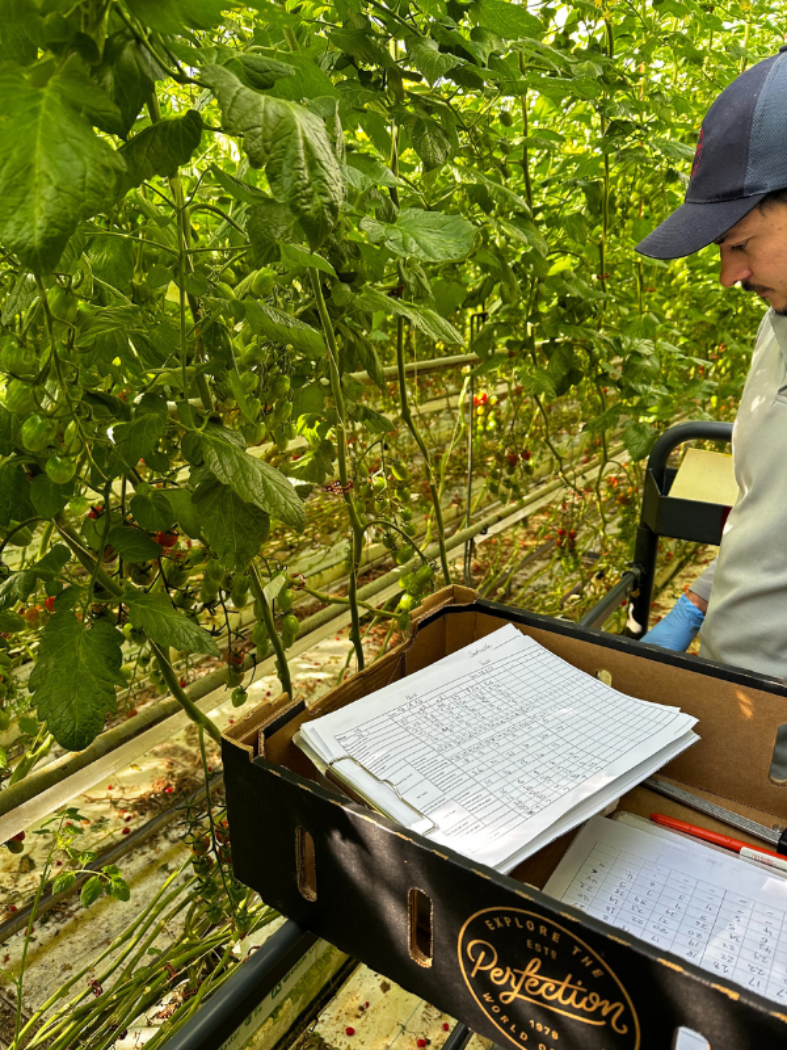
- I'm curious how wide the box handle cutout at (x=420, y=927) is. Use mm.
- 17mm
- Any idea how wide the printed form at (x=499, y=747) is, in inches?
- 8.2in
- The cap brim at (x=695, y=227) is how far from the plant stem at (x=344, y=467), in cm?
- 47.4cm
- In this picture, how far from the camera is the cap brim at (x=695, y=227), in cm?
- 114.7cm
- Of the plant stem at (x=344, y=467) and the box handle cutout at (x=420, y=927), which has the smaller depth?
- The box handle cutout
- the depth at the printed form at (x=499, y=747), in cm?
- 91.2cm
